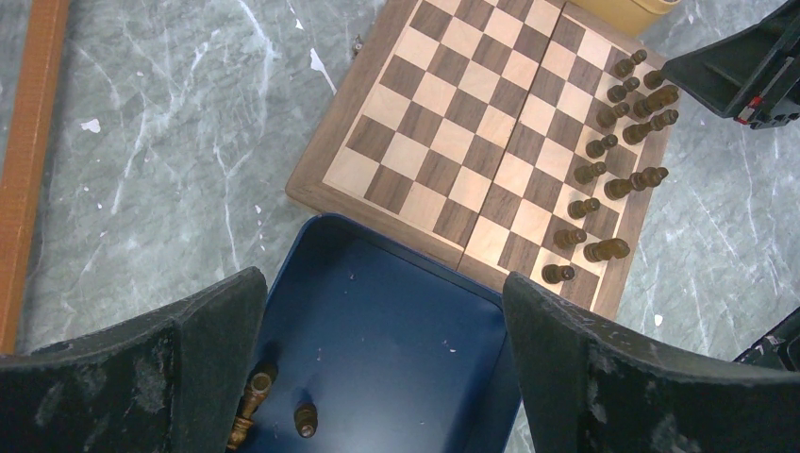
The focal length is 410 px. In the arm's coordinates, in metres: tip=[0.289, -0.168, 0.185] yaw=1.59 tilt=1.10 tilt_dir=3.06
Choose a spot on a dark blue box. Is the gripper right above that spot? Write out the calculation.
Dark blue box: pixel (396, 340)
Going straight down, the gripper lands at: (344, 296)
Offset right in the image ≈ 0.041 m
Offset up in the image ≈ -0.033 m
Image right, in the arm's axes = (cos(yaw), sin(yaw)) = (cos(1.59), sin(1.59)) = (-0.019, 1.000)
Image up, in the arm's axes = (-sin(yaw), cos(yaw)) = (-1.000, -0.019)
Move = offset right × image right + offset up × image up = 0.041 × (-0.019, 1.000) + (-0.033) × (-1.000, -0.019) = (0.032, 0.042) m
Goal = tip + move = (0.289, -0.168) + (0.032, 0.042) = (0.321, -0.126) m
Length of the move = √(0.032² + 0.042²) = 0.053 m
Lined up (within 0.02 m)? 0.053 ≥ 0.02, so no
